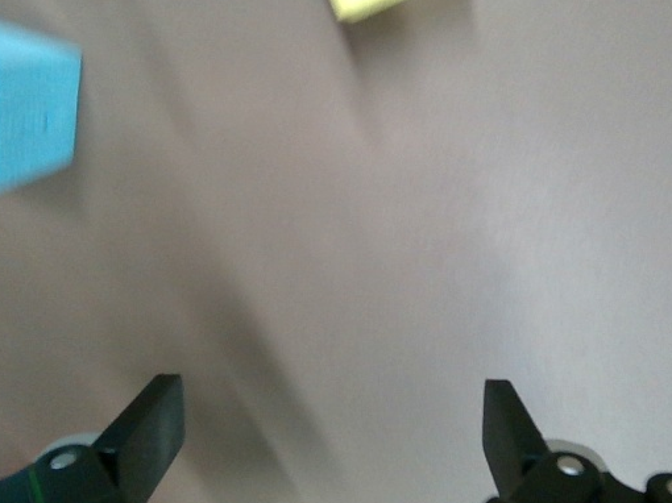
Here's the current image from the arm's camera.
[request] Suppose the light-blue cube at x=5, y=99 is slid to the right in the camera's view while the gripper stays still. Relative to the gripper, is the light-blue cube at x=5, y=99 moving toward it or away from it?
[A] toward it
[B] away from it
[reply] [A]
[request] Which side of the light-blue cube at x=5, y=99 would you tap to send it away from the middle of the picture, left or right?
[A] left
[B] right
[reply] [B]
